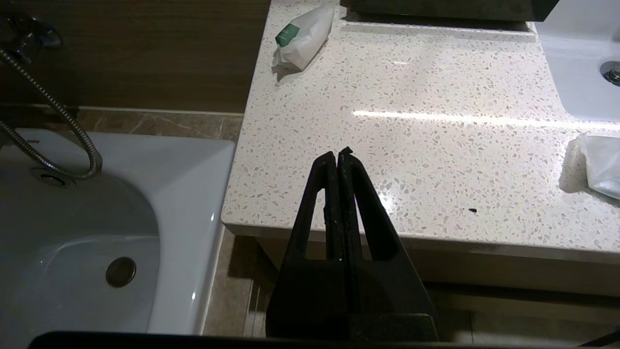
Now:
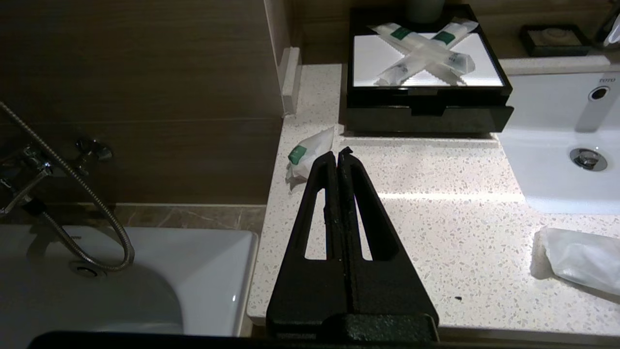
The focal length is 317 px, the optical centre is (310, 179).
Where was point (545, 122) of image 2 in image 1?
[581, 27]
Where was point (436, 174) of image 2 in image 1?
[457, 69]
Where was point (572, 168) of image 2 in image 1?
[602, 83]
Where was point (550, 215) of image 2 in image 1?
[589, 122]
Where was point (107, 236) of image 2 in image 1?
[69, 141]
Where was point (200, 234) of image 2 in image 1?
[176, 142]
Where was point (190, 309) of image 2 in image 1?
[166, 220]
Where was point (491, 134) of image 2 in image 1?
[528, 26]
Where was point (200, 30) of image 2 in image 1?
out of view
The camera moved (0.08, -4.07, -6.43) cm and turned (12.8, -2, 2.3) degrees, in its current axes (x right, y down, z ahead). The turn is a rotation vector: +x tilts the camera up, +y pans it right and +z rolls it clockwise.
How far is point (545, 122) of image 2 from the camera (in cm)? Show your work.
Match in image 1: (581, 27)
Lens distortion: small
Without the rotation = (581, 27) rotated by (-12.8, 2, -2.3) degrees = (573, 94)
Shift in x = 573 − 545 = 28 px
Pixels from centre = 573 − 310 = 263 px
Depth = (focal length × move right − pixels from centre × move ahead) / shift = (317 × 0.08 − 263 × (-6.43)) / 28 = (25.36 − (-1691.09)) / 28 = 1716.45 / 28 = 61.3 cm
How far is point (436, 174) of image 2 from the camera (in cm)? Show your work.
Match in image 1: (457, 69)
Lens distortion: small
Without the rotation = (457, 69) rotated by (-12.8, 2, -2.3) degrees = (460, 137)
Shift in y = 137 − 174 = -37 px
Pixels from centre = 137 − 179 = -42 px
Depth = (focal length × move down − pixels from centre × move ahead) / shift = (317 × (-4.07) − (-42) × (-6.43)) / (-37) = (-1290.19 − 270.06) / (-37) = -1560.25 / (-37) = 42.2 cm
